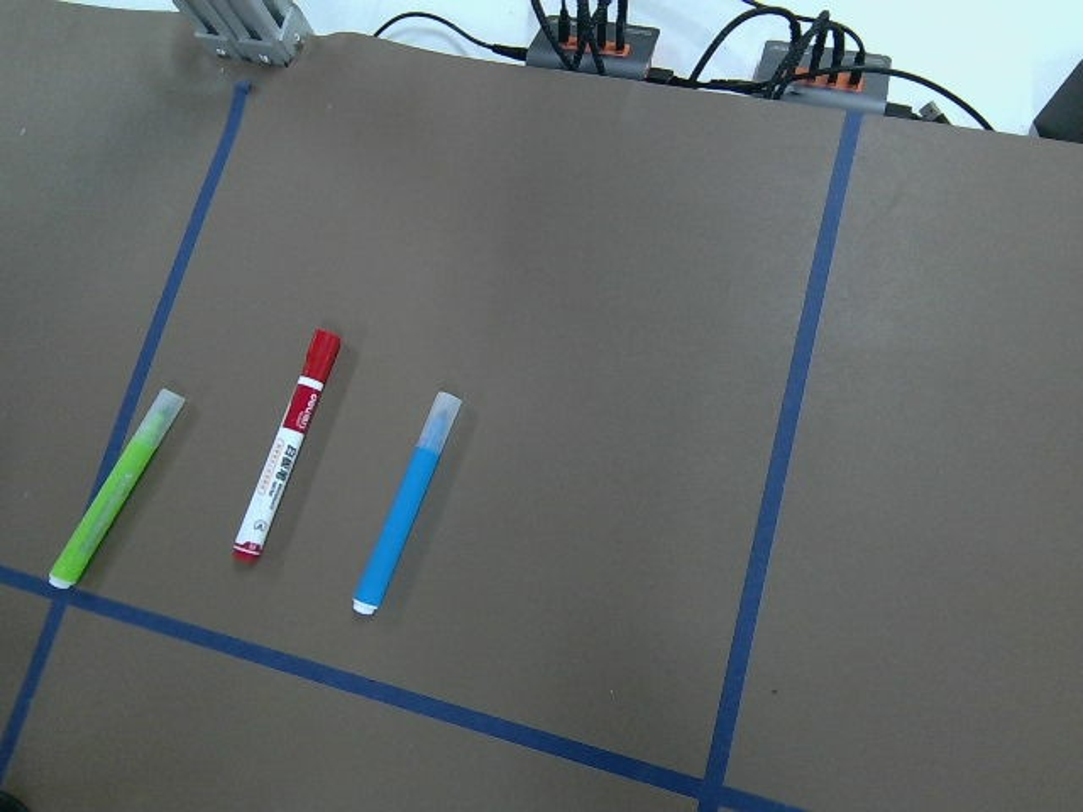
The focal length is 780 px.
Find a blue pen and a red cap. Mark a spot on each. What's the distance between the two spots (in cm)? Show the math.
Blue pen: at (445, 406), depth: about 46.0 cm
Red cap: at (325, 345), depth: about 47.8 cm
Difference in the image plane: about 8.4 cm
Depth difference = 47.8 - 46.0 = 1.8 cm
Total distance = sqrt(difference in the image plane^2 + depth difference^2) = sqrt(8.4^2 + 1.8^2) = 8.6 cm
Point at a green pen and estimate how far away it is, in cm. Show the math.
Location: (76, 554)
Edges: (57, 586), (173, 393)
Apparent size = sqrt((173 - 57)^2 + (586 - 393)^2) = 225 px
True size: about 13.2 cm
Distance = focal length * true size / apparent size = 780 * 13.2 / 225 = 45.8 cm
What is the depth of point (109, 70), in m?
0.56
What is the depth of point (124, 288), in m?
0.52
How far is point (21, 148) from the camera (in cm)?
56.0
